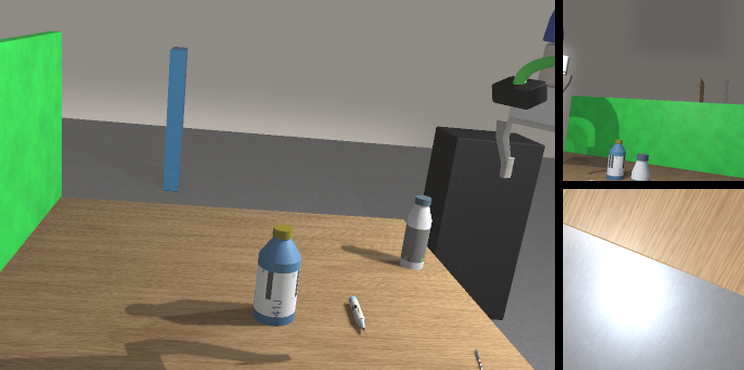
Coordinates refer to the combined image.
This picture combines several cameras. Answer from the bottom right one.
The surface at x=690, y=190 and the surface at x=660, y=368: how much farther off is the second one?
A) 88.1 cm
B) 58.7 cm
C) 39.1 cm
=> A
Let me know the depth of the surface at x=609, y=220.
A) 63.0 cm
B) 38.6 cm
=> B
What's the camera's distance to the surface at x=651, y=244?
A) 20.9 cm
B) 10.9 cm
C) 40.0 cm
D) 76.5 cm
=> C
